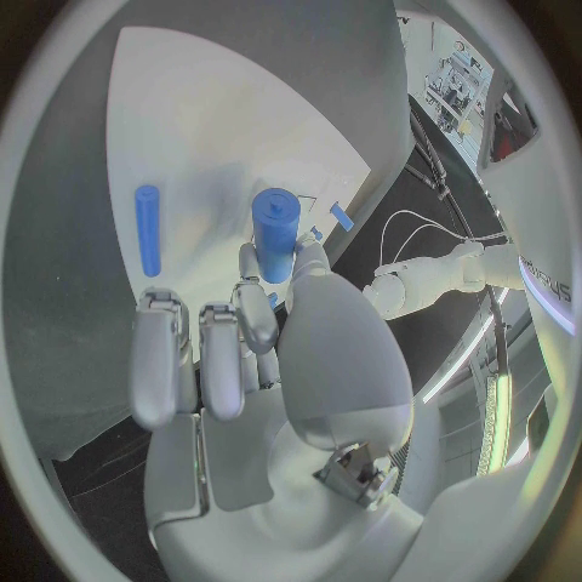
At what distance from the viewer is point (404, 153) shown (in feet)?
1.225

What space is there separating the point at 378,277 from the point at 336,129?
0.298m

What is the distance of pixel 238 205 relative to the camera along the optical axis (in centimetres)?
13.2

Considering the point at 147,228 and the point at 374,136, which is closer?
the point at 147,228

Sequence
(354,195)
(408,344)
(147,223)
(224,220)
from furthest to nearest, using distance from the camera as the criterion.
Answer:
(408,344)
(354,195)
(224,220)
(147,223)

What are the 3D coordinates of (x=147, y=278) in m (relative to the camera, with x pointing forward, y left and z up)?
(0.104, 0.110, 0.008)

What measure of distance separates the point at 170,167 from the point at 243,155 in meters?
0.052

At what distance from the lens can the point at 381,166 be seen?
0.311 metres

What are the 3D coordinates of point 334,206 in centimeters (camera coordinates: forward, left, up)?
(25.4, -8.2, 11.2)

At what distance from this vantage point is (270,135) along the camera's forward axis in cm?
10.3

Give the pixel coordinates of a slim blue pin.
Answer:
(148,228)

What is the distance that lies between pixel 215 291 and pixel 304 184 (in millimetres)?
153

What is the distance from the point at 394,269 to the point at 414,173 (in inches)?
18.37

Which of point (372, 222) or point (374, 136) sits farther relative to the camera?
point (372, 222)

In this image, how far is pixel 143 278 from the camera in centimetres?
10.1

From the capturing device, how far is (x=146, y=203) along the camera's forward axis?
6.1 cm

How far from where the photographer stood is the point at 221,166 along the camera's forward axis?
9.6 cm

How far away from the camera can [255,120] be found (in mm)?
87
